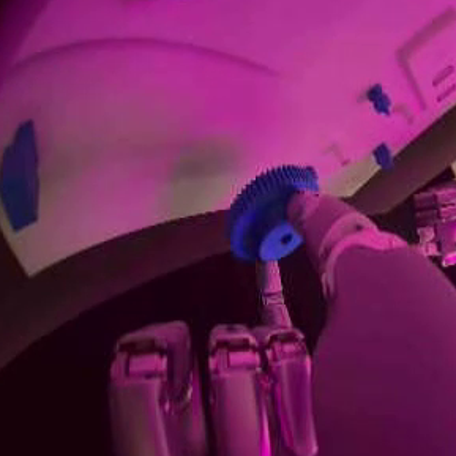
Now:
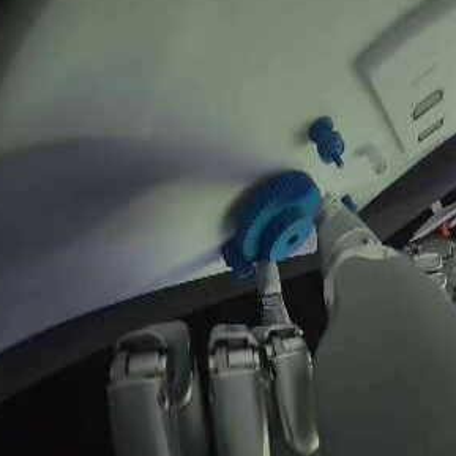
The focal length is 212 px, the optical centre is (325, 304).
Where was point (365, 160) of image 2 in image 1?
[401, 113]
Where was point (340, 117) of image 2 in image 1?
[387, 84]
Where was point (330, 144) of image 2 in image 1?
[382, 101]
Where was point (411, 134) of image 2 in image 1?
[432, 96]
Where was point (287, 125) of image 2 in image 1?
[357, 88]
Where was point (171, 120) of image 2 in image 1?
[304, 76]
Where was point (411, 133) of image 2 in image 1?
[431, 95]
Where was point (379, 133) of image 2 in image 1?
[410, 95]
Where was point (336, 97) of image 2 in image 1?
[386, 72]
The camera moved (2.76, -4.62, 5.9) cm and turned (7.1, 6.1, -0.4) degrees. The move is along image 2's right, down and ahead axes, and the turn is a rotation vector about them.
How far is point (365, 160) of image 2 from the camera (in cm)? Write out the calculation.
In image 1: (401, 113)
Lens distortion: too large to triangulate
Estimated depth ≈ 15.0 cm
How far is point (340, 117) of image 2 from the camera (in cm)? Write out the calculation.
In image 1: (387, 84)
Lens distortion: too large to triangulate
Estimated depth ≈ 9.5 cm
